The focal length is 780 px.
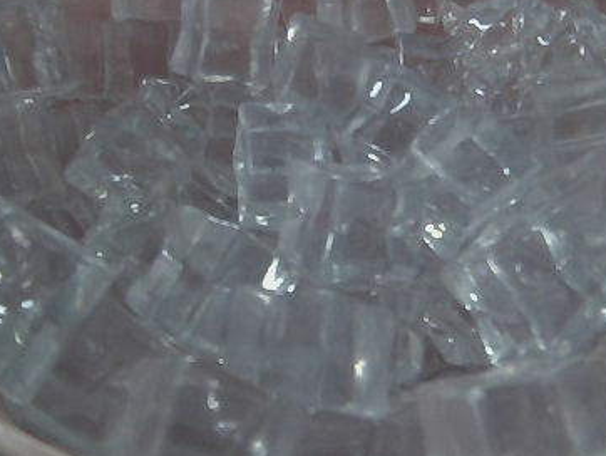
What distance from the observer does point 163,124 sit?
0.628 feet

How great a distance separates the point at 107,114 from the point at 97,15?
0.036 meters

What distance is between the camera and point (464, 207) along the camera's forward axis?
167mm

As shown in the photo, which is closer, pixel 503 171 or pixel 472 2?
pixel 503 171

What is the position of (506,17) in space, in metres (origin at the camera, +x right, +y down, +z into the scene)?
(0.054, -0.055, 0.202)

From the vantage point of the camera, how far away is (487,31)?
0.668ft

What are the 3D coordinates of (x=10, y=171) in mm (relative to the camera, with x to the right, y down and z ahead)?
(-64, -12, 172)

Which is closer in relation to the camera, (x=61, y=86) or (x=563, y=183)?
(x=563, y=183)

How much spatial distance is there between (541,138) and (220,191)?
0.076 m

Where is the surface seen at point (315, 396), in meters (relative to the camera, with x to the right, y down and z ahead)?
(0.002, 0.029, 0.137)

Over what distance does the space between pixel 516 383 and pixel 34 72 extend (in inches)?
5.11

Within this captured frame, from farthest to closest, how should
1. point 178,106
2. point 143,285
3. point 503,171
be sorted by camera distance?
point 178,106
point 503,171
point 143,285

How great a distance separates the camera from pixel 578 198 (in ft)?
0.525

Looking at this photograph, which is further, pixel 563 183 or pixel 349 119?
pixel 349 119

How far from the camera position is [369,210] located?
16.5 cm

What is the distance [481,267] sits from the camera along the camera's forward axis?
15.4cm

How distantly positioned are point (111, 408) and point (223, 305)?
0.031 meters

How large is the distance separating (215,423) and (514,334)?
0.060 m

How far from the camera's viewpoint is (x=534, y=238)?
0.155 m

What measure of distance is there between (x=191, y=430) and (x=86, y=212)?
7.2 cm

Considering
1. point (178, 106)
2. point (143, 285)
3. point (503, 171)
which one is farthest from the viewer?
point (178, 106)

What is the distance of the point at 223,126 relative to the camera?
19.8 centimetres

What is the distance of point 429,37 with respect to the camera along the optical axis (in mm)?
215
